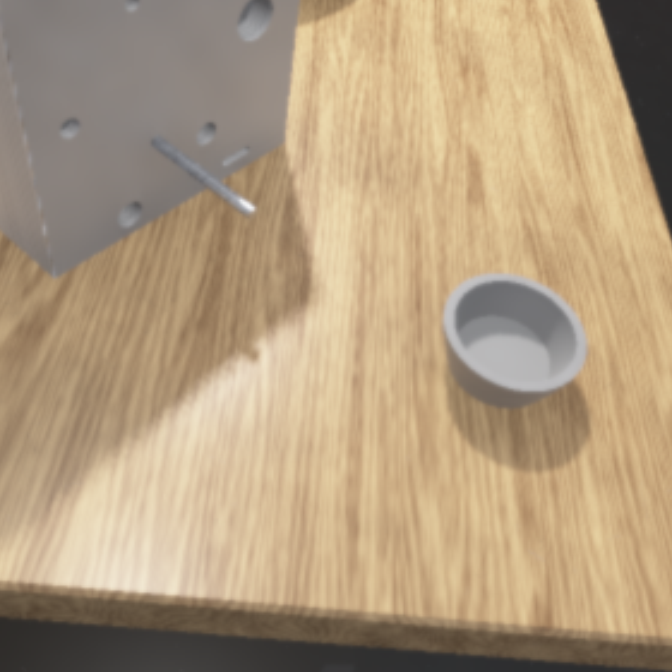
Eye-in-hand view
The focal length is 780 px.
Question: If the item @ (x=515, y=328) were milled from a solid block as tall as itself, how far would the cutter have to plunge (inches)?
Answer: Approx. 0.7 in

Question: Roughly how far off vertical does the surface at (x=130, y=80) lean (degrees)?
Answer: Approx. 0°

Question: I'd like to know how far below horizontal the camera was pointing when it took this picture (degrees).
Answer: Approx. 53°

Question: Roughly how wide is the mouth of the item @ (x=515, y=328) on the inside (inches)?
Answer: Approx. 1.9 in

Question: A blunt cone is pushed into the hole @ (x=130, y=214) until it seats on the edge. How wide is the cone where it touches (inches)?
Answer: Approx. 0.5 in

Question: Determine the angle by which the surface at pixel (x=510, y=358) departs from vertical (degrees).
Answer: Approx. 90°

